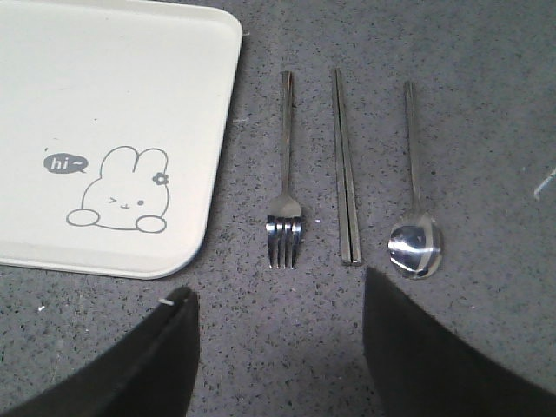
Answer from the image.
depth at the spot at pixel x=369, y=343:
0.111 m
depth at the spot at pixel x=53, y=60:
0.371 m
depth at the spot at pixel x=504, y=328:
0.273 m
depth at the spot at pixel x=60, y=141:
0.328 m
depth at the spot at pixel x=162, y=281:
0.279 m
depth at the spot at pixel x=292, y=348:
0.261 m
